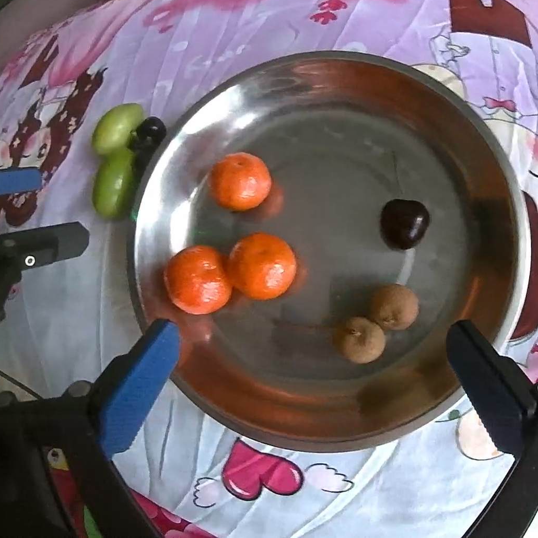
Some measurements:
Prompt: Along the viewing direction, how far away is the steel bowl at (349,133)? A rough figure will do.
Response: Maybe 20 cm.

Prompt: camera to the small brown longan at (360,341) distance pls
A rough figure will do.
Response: The small brown longan at (360,341) sits about 15 cm away.

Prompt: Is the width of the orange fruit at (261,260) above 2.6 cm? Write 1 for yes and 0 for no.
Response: 1

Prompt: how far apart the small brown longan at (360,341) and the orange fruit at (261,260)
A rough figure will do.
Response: They're about 7 cm apart.

